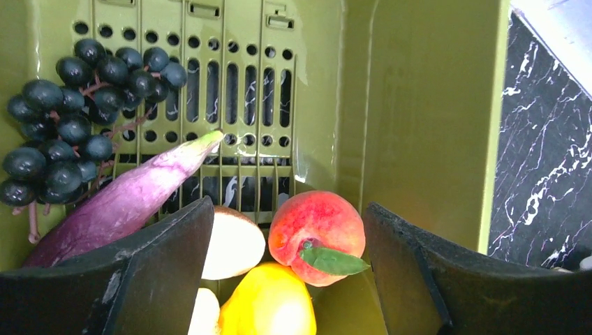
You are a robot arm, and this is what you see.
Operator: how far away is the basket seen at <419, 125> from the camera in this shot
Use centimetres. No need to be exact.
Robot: around 19 centimetres
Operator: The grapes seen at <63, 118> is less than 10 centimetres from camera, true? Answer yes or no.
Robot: no
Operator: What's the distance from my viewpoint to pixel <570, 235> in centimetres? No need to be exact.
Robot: around 43 centimetres
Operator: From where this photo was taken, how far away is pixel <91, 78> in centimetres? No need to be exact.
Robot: around 20 centimetres
